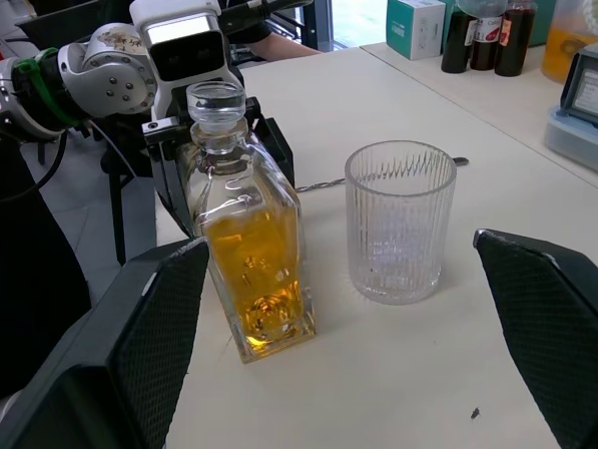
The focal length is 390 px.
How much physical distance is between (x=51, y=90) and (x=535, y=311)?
34.0cm

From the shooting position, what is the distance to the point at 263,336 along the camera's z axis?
9.54 inches

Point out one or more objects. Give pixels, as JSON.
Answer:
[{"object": "round glass stopper", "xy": [217, 101]}]

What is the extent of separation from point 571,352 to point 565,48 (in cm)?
59.5

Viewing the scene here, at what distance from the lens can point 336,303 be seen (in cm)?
28.4

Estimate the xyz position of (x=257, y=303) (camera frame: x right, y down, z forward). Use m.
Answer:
(-0.023, 0.044, 0.223)

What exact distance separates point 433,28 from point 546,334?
676 mm

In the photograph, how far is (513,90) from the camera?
0.53 m

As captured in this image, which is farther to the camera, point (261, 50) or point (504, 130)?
point (261, 50)

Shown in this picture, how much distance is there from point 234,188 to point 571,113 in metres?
0.39

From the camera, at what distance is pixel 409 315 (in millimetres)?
270

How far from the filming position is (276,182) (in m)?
0.20

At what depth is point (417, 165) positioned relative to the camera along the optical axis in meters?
0.27

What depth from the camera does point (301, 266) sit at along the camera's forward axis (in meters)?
0.23

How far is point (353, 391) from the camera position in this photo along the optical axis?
0.759 feet

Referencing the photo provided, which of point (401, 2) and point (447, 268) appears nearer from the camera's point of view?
point (447, 268)

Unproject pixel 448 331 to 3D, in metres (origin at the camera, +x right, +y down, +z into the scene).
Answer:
(0.097, 0.070, 0.256)

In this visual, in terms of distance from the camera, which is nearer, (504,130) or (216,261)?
(216,261)
